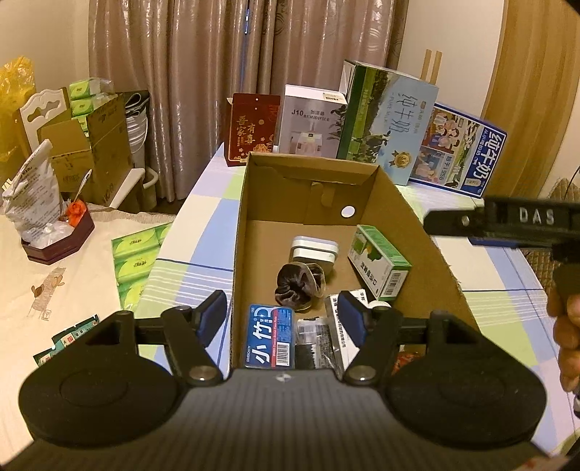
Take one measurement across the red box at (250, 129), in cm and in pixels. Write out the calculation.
Actual size ≈ 10.1 cm
Opposite edges: (229, 127), (275, 133)
Size in pixels = √((275 − 229)² + (133 − 127)²) = 46 px
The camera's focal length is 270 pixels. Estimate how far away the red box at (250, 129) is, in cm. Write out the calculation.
Depth = focal length × actual size ÷ size in pixels = 270 × 10.1 ÷ 46 = 59.3 cm
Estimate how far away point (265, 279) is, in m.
0.37
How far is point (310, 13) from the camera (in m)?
1.06
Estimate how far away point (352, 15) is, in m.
1.07
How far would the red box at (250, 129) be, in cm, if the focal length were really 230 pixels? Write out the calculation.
Depth = focal length × actual size ÷ size in pixels = 230 × 10.1 ÷ 46 = 50.5 cm
